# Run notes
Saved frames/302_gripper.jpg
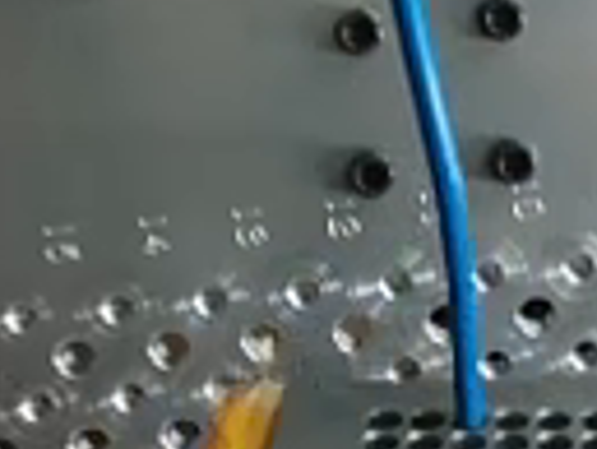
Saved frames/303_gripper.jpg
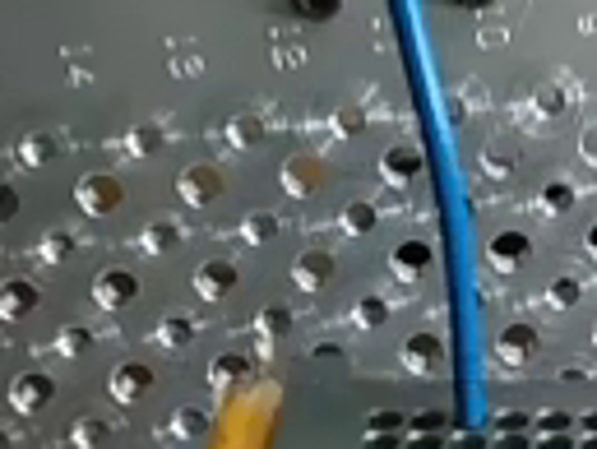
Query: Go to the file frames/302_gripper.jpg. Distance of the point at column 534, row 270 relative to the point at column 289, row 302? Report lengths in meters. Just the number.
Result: 0.05
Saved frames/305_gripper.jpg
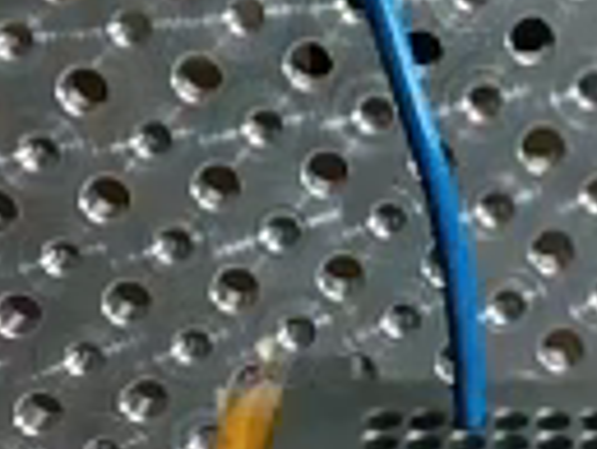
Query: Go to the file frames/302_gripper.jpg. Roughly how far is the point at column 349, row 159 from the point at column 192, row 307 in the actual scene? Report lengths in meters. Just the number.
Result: 0.05
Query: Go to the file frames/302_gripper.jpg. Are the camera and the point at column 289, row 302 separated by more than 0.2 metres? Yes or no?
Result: yes
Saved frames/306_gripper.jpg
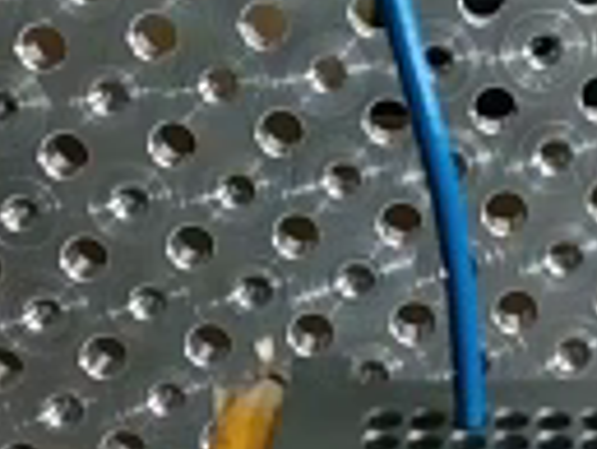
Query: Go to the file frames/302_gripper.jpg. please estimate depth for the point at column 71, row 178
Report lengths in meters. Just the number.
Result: 0.30
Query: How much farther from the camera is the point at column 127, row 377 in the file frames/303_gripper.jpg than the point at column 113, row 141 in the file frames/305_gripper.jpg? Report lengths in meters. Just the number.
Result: 0.04
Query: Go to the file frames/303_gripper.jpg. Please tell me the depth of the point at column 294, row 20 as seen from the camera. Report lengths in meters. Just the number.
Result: 0.27
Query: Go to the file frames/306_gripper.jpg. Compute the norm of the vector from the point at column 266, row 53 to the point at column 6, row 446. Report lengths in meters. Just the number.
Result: 0.09
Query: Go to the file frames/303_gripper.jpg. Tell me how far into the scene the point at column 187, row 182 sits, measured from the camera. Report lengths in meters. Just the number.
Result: 0.28
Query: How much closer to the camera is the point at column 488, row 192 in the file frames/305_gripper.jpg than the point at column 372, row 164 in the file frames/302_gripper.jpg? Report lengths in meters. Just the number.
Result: 0.04
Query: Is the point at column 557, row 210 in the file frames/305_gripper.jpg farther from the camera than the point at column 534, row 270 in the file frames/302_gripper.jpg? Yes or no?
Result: no
